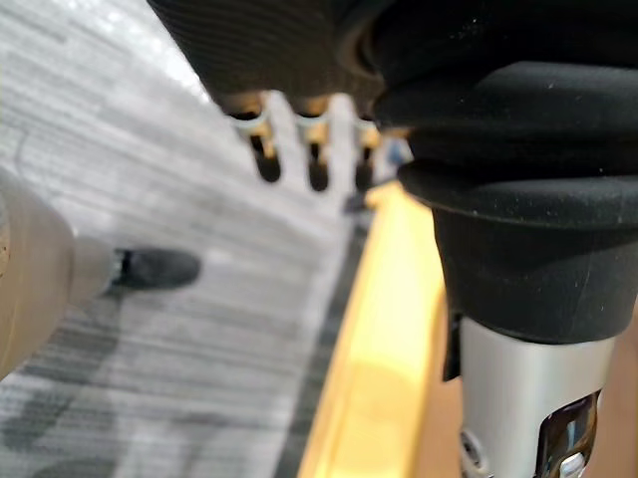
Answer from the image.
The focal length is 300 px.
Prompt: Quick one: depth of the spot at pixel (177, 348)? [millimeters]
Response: The camera is 481 millimeters from the spot at pixel (177, 348).

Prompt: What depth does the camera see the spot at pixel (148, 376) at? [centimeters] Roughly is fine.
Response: Roughly 46 centimeters.

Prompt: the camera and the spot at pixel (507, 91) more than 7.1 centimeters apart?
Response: nope

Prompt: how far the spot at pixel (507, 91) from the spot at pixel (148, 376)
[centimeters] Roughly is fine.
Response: About 56 centimeters, straight-line.

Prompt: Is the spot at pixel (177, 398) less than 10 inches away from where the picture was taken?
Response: nope

